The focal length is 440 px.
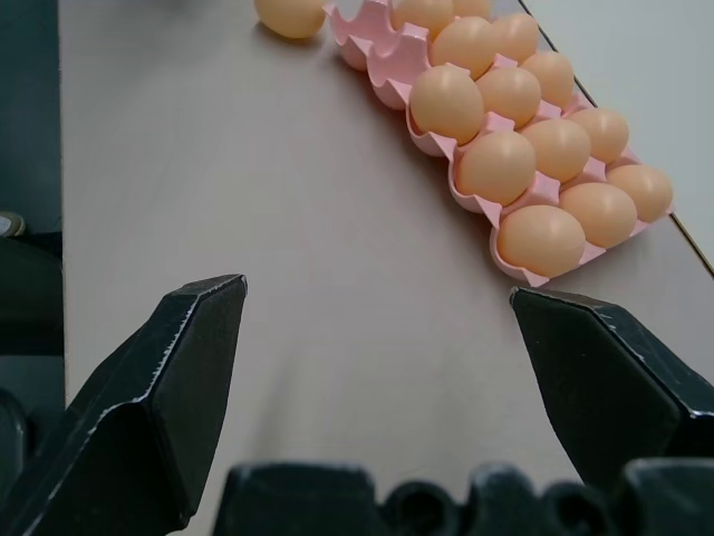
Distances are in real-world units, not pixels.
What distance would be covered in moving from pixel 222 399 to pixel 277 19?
0.906 feet

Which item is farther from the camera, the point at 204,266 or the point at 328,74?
the point at 328,74

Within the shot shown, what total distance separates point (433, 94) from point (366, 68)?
79mm

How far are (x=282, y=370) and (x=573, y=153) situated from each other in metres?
0.200

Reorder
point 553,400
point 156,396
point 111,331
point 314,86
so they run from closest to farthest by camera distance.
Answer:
point 156,396 → point 553,400 → point 111,331 → point 314,86

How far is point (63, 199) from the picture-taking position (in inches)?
8.33

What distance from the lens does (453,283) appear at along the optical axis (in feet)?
0.780

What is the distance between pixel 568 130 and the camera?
0.827ft

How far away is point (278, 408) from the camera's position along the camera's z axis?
183 mm

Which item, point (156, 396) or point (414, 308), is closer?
point (156, 396)

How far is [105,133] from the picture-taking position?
235mm

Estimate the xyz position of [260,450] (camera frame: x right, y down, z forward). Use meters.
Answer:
(-0.036, 0.073, 0.173)

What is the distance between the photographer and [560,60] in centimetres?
28.7

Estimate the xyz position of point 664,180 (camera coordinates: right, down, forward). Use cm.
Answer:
(18.6, -5.1, 25.9)

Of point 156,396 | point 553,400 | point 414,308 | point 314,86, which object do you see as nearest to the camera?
point 156,396

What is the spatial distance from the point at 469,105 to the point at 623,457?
0.216m

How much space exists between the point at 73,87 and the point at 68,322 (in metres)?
0.144

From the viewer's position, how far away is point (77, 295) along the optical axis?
0.625 feet

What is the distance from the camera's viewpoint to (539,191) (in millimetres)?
243

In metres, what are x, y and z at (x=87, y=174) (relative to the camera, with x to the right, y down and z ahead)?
(-0.134, -0.046, 0.220)

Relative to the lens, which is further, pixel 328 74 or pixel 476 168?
pixel 328 74

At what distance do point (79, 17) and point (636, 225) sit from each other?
362 mm

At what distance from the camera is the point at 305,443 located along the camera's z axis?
178mm
